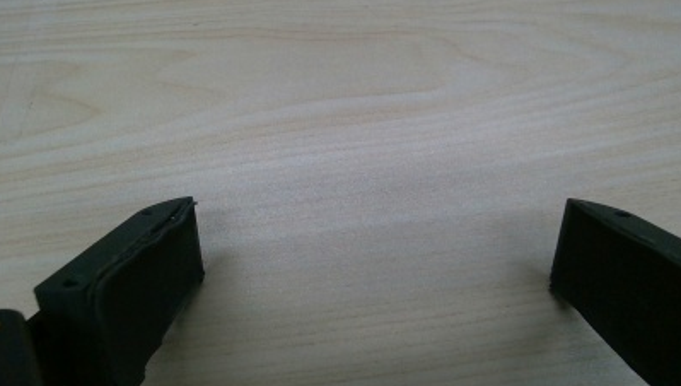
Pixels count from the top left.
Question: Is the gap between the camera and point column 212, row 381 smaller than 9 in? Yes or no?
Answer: yes

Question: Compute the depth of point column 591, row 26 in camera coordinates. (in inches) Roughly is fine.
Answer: approximately 6 in

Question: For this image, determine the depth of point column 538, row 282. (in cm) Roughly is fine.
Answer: approximately 10 cm

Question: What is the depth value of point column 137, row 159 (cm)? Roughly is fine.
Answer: approximately 12 cm

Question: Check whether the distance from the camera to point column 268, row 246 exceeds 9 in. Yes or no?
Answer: no

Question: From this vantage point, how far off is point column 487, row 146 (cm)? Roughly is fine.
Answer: approximately 12 cm

